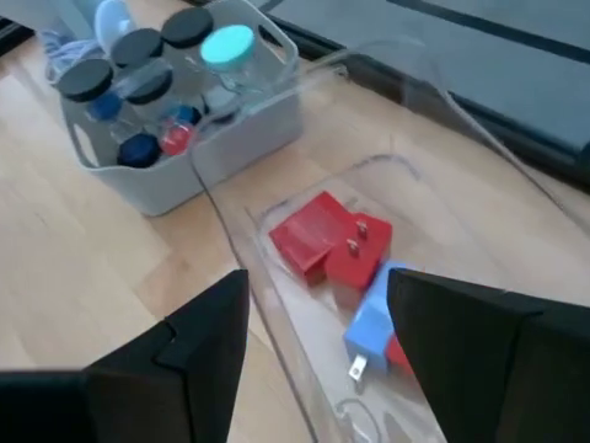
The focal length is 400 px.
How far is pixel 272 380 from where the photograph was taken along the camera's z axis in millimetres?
270

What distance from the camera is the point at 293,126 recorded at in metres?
0.364

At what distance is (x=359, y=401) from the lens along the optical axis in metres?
0.252

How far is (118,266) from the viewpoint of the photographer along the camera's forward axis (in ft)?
1.123

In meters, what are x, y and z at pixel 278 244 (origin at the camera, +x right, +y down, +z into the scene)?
(-0.012, 0.016, 0.292)

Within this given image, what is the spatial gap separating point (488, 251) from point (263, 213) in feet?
0.578

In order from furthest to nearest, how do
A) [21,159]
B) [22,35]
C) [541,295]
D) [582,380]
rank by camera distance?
[22,35] → [21,159] → [541,295] → [582,380]

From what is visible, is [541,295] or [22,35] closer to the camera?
[541,295]

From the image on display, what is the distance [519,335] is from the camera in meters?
0.062

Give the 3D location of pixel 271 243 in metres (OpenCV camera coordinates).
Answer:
(-0.020, 0.017, 0.327)

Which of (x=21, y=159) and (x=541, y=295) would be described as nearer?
(x=541, y=295)

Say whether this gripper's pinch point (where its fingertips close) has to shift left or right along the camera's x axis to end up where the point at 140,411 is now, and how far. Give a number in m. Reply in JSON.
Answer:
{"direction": "left", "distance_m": 0.025}

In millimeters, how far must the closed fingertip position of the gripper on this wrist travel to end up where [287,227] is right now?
188

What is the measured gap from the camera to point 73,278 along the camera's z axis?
344 millimetres

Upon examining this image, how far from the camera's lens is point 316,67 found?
424 millimetres

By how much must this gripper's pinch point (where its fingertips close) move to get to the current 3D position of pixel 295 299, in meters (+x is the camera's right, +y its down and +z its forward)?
(-0.008, 0.039, 0.188)

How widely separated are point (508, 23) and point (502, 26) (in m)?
0.027

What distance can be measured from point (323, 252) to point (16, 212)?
1.083 ft

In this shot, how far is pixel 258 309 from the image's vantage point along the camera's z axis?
29.9cm

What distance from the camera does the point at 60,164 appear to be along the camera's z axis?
42.6 centimetres

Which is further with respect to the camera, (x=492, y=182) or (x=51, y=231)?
(x=51, y=231)

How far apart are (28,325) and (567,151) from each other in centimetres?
44.7

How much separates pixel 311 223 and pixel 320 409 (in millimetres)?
124

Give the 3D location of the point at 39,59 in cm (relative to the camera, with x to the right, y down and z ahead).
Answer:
(-35.9, -22.7, 55.0)

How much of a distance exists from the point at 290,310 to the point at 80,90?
0.776ft

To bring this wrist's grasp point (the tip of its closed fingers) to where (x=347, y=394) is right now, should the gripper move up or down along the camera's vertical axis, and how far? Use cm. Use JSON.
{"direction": "down", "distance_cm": 9.2}

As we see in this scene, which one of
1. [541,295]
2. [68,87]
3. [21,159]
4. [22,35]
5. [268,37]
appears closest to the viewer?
[541,295]
